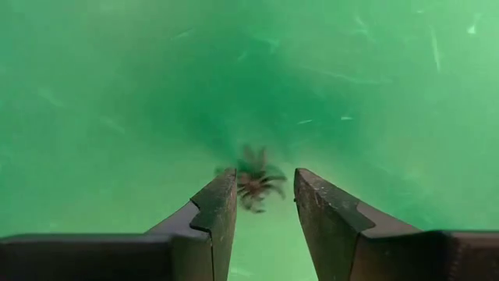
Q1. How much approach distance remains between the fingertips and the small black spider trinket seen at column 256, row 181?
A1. 15 mm more.

